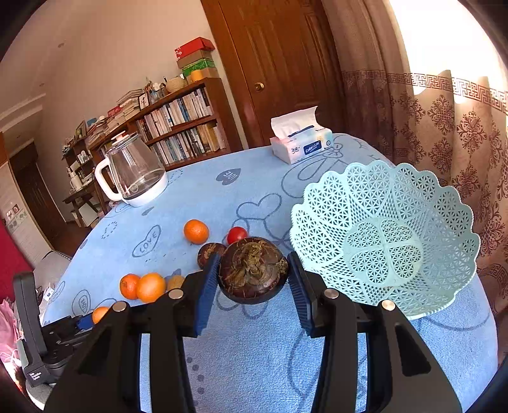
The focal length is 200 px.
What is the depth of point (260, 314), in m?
0.177
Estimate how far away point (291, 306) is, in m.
0.175
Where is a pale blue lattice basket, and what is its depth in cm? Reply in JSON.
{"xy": [380, 230], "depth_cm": 20.6}
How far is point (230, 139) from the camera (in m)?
1.272
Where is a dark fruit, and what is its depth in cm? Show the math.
Location: (205, 248)
Edge pixels: (197, 261), (222, 244)
Span in the image = √((222 − 197)² + (261 − 244)²) = 30 px
True span ≈ 4.0 cm
Distance from the camera = focal length × true span / span in the image = 200 × 4.0 / 30 = 26.7 cm
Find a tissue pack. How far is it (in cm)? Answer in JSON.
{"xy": [300, 138], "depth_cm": 39.8}
